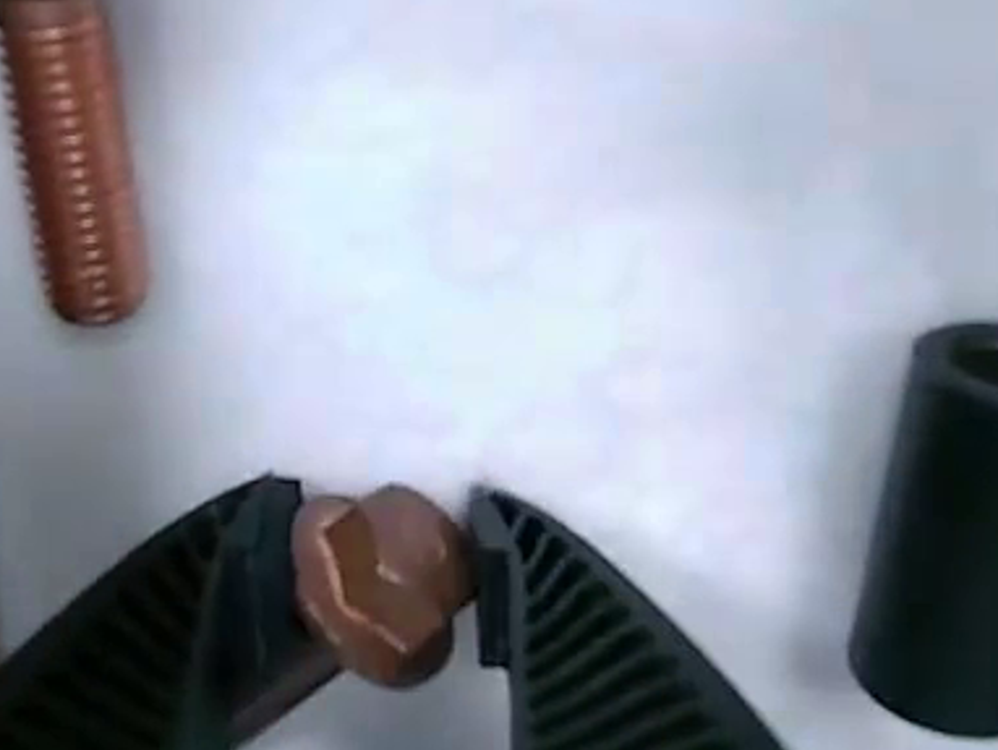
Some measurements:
Give the true size of the copper bolt at (58, 43) along its longest axis. Answer in centimetres. A rough figure will do. Just the number.

3

Grasp planning: width of the copper bolt at (58, 43)? Answer in centimetres. A rough figure will do. Just the number.

1

The copper bolt at (58, 43) is how far from the camera? Answer in centimetres. A rough figure will do. Just the number.

11

